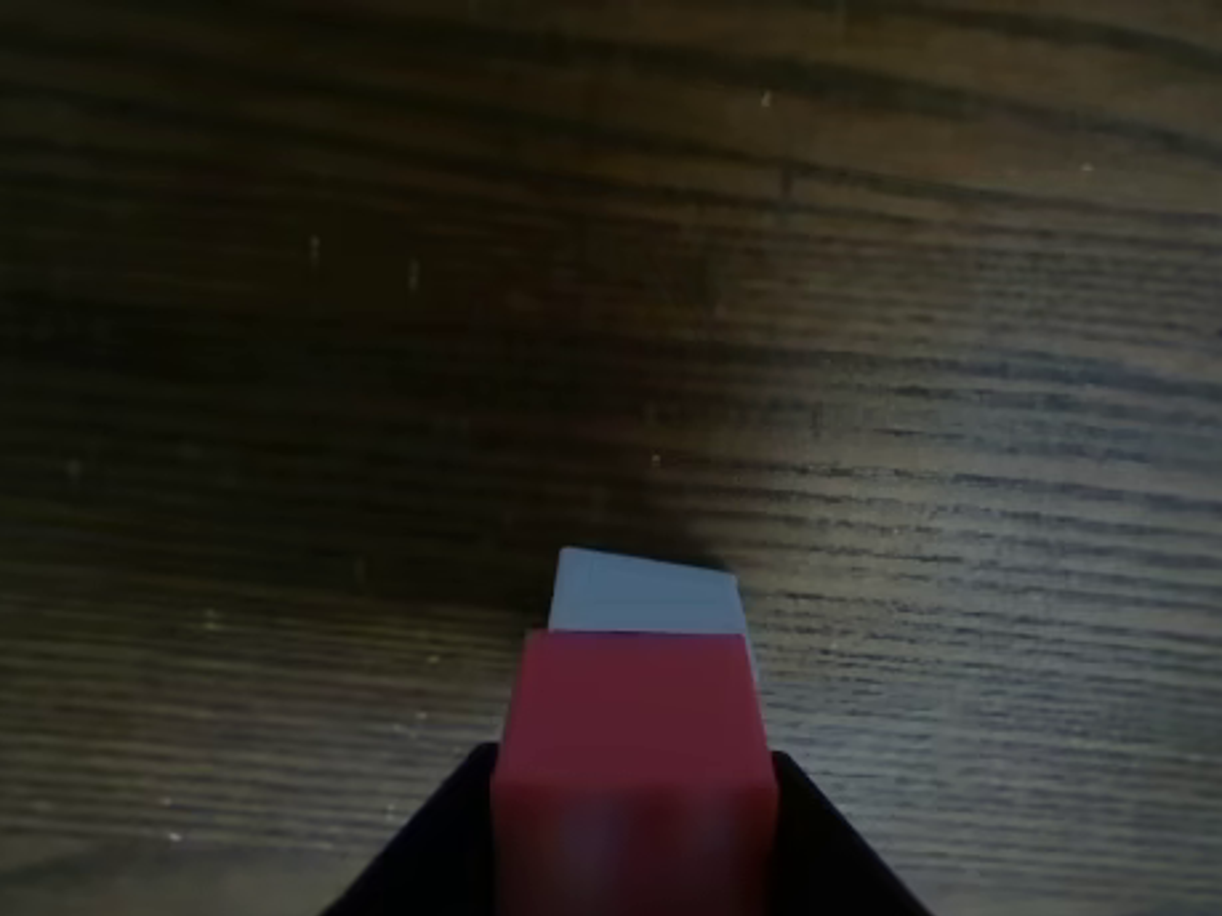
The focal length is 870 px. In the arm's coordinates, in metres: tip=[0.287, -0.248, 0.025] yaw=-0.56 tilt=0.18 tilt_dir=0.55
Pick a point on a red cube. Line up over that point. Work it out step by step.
Red cube: pixel (634, 741)
Spot straight below the gripper: (622, 800)
Error right in the image ≈ 0.001 m
Error up in the image ≈ 0.016 m
Image right, in the arm's axes = (cos(yaw), sin(yaw)) = (cos(-0.56), sin(-0.56)) = (0.847, -0.531)
Image up, in the arm's axes = (-sin(yaw), cos(yaw)) = (0.531, 0.847)
Move = error right × image right + error up × image up = 0.001 × (0.847, -0.531) + 0.016 × (0.531, 0.847) = (0.009, 0.013) m
Target = tip + move = (0.287, -0.248) + (0.009, 0.013) = (0.296, -0.235) m
Length of the move = √(0.009² + 0.013²) = 0.016 m
Already lined up (within 0.02 m)? 0.016 < 0.02, so yes
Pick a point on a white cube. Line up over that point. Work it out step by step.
White cube: pixel (645, 600)
Spot straight below the gripper: (622, 800)
Error right in the image ≈ 0.004 m
Error up in the image ≈ 0.013 m
Image right, in the arm's axes = (cos(yaw), sin(yaw)) = (cos(-0.56), sin(-0.56)) = (0.847, -0.531)
Image up, in the arm's axes = (-sin(yaw), cos(yaw)) = (0.531, 0.847)
Move = error right × image right + error up × image up = 0.004 × (0.847, -0.531) + 0.013 × (0.531, 0.847) = (0.010, 0.009) m
Target = tip + move = (0.287, -0.248) + (0.010, 0.009) = (0.297, -0.239) m
Length of the move = √(0.010² + 0.009²) = 0.013 m
Already lined up (within 0.02 m)? 0.013 < 0.02, so yes
